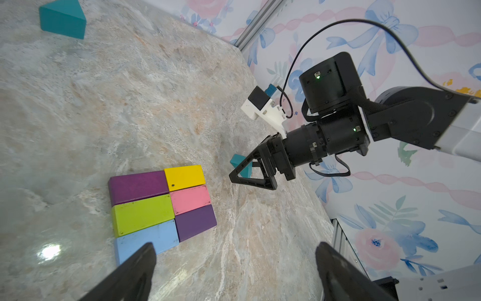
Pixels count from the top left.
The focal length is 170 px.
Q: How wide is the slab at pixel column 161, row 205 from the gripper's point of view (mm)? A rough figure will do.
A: About 30 millimetres.
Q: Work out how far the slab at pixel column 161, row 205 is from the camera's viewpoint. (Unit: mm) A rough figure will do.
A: About 206 millimetres.
